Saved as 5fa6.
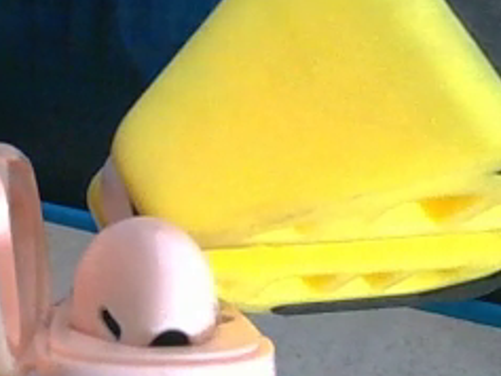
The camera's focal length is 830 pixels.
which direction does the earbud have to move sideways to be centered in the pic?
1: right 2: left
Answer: 1: right
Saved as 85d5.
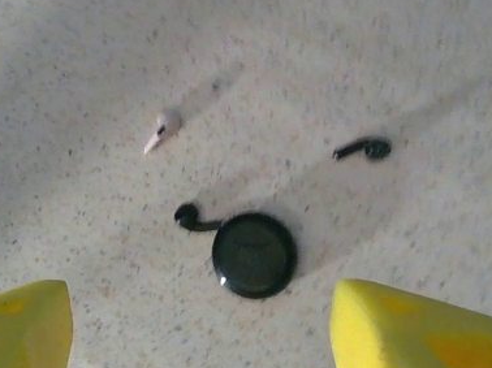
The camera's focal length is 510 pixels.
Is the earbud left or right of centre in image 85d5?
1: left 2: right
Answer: 2: right
